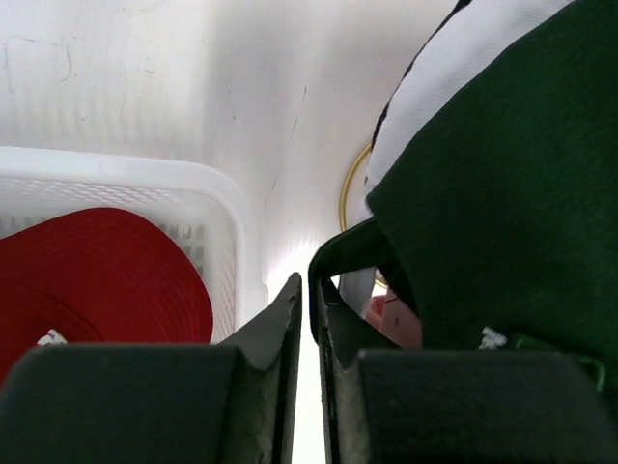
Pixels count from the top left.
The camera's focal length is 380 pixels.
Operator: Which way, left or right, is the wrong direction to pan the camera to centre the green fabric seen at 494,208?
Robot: left
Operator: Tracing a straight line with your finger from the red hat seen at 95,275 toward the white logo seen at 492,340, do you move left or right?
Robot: right
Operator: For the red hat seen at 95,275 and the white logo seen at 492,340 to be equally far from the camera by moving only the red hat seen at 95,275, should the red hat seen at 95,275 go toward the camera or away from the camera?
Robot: toward the camera
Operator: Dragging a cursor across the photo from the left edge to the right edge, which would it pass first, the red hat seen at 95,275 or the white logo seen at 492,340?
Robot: the red hat
